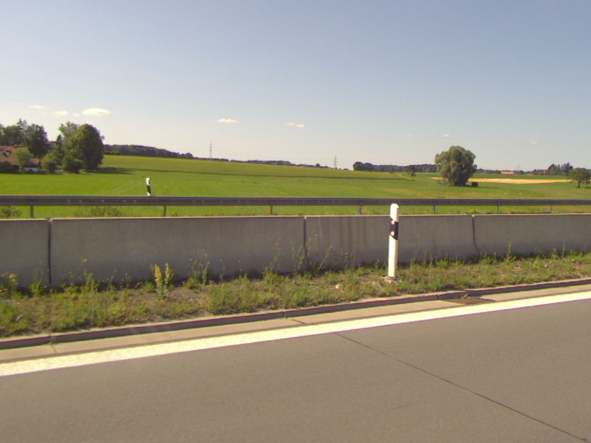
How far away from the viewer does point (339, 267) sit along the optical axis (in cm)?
842

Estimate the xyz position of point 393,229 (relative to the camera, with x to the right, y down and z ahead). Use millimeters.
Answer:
(1415, 115, 8362)

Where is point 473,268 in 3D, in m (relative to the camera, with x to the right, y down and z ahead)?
(2.87, 0.73, 9.28)

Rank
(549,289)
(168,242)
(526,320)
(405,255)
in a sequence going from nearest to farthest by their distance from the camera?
(526,320), (168,242), (549,289), (405,255)

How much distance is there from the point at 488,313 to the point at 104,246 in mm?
4701

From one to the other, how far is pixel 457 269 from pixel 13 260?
20.4 feet

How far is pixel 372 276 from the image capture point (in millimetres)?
8214

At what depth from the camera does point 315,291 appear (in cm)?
730

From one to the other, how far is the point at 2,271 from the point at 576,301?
7042 mm

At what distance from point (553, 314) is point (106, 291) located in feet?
16.9

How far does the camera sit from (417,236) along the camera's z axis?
971cm

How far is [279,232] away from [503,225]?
4.75 meters

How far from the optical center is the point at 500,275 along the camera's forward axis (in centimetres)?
899

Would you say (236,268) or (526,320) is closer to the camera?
(526,320)

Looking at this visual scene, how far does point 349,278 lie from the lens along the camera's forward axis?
26.0 ft

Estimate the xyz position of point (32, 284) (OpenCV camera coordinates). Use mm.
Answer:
(-2946, 671, 6564)

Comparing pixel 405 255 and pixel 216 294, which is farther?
pixel 405 255

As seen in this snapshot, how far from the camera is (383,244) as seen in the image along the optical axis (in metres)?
8.33

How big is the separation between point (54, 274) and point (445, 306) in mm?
4640

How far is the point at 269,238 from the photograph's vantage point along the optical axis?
27.3 ft

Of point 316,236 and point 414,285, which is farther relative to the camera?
point 316,236

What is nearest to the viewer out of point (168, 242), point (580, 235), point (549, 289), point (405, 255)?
point (168, 242)

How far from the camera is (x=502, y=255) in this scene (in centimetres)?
1008
